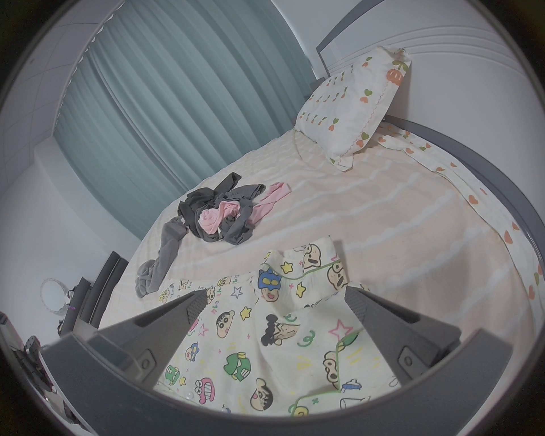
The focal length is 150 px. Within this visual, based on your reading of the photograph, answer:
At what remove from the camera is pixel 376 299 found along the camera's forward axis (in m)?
0.059

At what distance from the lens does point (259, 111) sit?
1.097 m

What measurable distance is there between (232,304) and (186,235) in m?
0.461

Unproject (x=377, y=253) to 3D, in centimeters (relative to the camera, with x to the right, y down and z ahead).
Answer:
(15.8, 5.2, 18.9)

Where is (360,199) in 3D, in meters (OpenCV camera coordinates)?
(0.181, -0.040, 0.274)

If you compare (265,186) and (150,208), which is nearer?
(265,186)

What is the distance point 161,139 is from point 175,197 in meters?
0.705

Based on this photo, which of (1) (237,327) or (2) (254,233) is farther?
(2) (254,233)

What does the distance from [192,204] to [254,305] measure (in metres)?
0.424

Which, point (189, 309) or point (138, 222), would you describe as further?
point (138, 222)

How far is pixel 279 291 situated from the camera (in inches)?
8.11

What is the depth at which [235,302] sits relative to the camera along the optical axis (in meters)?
0.241

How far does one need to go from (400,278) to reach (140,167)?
215.6cm

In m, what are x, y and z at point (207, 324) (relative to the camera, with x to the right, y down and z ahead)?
(-0.123, 0.202, 0.229)

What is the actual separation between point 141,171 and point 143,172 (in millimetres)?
23

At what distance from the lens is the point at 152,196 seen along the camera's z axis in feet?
5.156

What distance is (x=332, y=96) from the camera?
0.465 m

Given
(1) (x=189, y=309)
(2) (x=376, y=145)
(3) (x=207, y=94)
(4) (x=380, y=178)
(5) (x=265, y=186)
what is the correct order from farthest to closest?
(3) (x=207, y=94)
(5) (x=265, y=186)
(2) (x=376, y=145)
(4) (x=380, y=178)
(1) (x=189, y=309)

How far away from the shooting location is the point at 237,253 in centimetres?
32.9

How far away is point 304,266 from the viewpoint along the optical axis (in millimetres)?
205

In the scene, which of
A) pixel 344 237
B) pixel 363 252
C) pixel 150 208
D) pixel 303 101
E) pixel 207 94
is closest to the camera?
pixel 363 252

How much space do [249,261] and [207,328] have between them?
15.8 centimetres

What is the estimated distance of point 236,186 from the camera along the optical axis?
2.181ft
